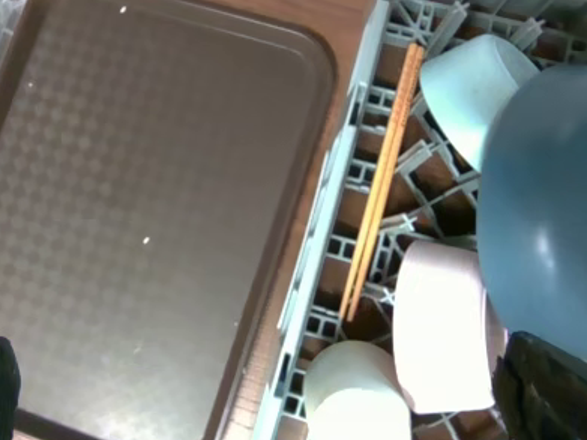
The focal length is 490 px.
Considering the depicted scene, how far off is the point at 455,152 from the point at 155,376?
321 mm

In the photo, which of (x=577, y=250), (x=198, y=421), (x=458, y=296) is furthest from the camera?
(x=198, y=421)

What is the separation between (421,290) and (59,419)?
0.329m

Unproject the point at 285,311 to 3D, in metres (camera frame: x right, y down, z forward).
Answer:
(-0.007, 0.072, 0.387)

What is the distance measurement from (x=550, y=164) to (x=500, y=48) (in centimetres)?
9.7

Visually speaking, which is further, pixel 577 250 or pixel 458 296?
pixel 458 296

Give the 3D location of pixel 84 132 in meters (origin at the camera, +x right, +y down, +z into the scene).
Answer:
(-0.194, -0.081, 0.434)

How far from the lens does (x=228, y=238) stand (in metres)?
0.427

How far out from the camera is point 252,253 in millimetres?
425

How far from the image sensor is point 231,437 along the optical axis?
16.37 inches

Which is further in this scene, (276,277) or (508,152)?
(276,277)

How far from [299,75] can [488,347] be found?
0.269 metres

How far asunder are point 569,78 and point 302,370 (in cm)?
28.3

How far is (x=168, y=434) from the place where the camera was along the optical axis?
41.5cm

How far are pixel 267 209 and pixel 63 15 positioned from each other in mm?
273

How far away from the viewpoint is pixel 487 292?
0.309m

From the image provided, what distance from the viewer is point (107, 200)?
0.429 m

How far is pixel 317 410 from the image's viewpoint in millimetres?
300

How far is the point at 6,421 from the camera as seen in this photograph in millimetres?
91

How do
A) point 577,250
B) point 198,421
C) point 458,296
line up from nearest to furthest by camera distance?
point 577,250, point 458,296, point 198,421

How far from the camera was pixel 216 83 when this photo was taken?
17.26 inches

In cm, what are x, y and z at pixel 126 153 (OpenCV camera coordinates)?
(-15.3, -6.0, 43.3)

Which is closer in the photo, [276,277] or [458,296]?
[458,296]
